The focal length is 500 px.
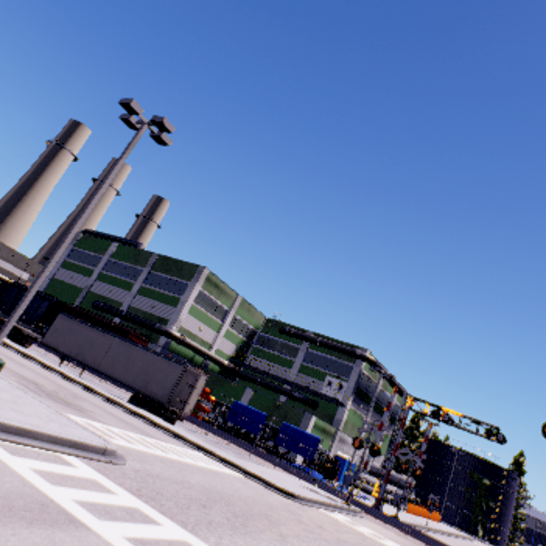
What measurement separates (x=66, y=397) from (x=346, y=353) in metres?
43.1

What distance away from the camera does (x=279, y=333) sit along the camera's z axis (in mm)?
70900

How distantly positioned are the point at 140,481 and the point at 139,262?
54.0m

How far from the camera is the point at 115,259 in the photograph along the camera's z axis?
6828 centimetres

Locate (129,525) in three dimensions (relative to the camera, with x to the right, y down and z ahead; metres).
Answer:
(-2.49, 4.43, 10.05)

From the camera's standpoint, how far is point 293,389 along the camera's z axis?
2516 inches

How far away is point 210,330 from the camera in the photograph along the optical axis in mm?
64022

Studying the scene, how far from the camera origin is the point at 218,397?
61.5 metres

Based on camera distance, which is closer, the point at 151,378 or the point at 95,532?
the point at 95,532

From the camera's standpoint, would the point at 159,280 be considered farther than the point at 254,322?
No

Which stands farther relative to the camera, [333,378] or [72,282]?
[72,282]

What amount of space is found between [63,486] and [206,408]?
139 ft

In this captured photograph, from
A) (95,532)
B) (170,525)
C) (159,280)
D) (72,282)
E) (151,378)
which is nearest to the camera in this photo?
(95,532)

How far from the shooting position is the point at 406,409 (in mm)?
42197

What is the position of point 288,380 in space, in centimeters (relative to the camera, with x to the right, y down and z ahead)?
(233, 1260, 6346)

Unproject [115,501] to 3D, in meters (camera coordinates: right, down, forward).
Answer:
(-3.07, 4.48, 11.18)

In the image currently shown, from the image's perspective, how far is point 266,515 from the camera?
57.6 feet

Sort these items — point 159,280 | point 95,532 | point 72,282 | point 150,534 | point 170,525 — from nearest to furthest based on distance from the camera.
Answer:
point 95,532, point 150,534, point 170,525, point 159,280, point 72,282

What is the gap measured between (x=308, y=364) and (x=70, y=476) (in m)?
56.5

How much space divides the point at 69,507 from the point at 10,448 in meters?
2.93

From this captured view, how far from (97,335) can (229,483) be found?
2318 centimetres

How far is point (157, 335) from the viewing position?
5912cm

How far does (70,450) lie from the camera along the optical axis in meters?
13.7
